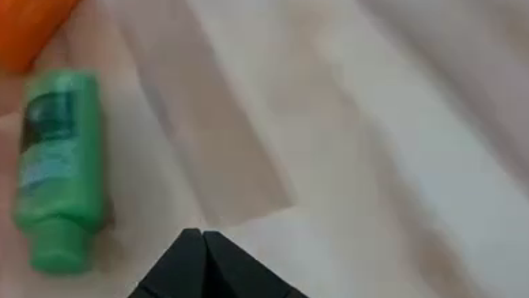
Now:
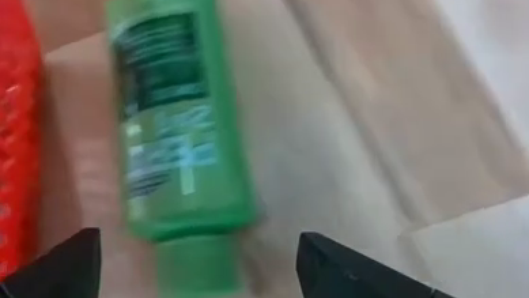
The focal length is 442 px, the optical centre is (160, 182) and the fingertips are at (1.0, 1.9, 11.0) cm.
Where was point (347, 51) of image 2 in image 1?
[181, 121]
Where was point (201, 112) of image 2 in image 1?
[70, 146]
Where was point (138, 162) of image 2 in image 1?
[26, 176]
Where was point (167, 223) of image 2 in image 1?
[39, 211]
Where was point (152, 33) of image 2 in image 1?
[47, 101]
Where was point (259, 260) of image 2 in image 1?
[109, 252]
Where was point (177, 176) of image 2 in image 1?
[48, 181]
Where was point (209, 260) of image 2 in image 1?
[64, 236]
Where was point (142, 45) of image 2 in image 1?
[39, 108]
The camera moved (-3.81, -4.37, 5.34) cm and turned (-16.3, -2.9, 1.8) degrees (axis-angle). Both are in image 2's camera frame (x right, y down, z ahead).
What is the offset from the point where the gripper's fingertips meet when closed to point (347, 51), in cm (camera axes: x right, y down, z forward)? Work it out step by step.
Same point in image 1: (181, 121)
Lens distortion: small
With the camera's turn undone = (181, 121) rotated by (16.3, 2.9, -1.8) degrees = (202, -18)
Shift in x = 202 - 347 = -145 px
Pixels from centre = 202 - 160 = 42 px
Depth = (focal length * move right - pixels from centre * move ahead) / shift = (442 * (-3.81) - 42 * 5.34) / (-145) = (-1684.02 - 224.28) / (-145) = -1908.3 / (-145) = 13.2 cm
Right of the camera = (x - centre x) * depth / focal length = (347 - 160) * 13.2 / 442 = 5.6 cm
Down from the camera = (y - centre y) * depth / focal length = (51 - 182) * 13.2 / 442 = -3.9 cm
From the fingertips = (right, down, depth) - fingertips = (5.6, -3.9, 13.2) - (1.0, 1.9, 11.0) = (4.6, -5.8, 2.2) cm
Between the fingers? no
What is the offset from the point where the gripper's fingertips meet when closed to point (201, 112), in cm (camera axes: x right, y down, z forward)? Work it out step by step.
Same point in image 1: (70, 146)
Lens distortion: small
With the camera's turn undone = (70, 146) rotated by (16.3, 2.9, -1.8) degrees = (85, 16)
Shift in x = 85 - 201 = -116 px
Pixels from centre = 85 - 160 = -75 px
Depth = (focal length * move right - pixels from centre * move ahead) / shift = (442 * (-3.81) - (-75) * 5.34) / (-116) = (-1684.02 - (-400.5)) / (-116) = -1283.52 / (-116) = 11.1 cm
Right of the camera = (x - centre x) * depth / focal length = (201 - 160) * 11.1 / 442 = 1.0 cm
Down from the camera = (y - centre y) * depth / focal length = (112 - 182) * 11.1 / 442 = -1.8 cm
From the fingertips = (right, down, depth) - fingertips = (1.0, -1.8, 11.1) - (1.0, 1.9, 11.0) = (0.0, -3.7, 0.1) cm
Between the fingers? no
